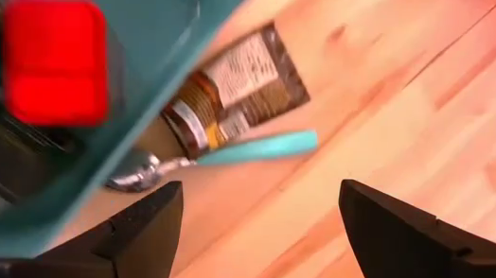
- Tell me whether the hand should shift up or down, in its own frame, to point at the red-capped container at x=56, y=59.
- Up
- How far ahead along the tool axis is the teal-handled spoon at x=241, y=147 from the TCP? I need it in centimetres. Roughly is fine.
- Around 14 centimetres
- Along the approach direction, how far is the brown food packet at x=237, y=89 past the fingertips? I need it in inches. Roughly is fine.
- Around 6 inches
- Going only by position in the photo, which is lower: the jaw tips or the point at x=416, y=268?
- The point at x=416, y=268
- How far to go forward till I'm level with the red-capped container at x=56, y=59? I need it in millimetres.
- Around 64 millimetres
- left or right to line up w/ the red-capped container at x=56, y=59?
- Left
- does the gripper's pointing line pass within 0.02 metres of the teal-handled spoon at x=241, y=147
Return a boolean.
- False
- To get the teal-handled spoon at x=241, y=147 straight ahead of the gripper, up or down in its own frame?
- Down
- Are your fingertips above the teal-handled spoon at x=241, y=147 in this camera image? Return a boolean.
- False
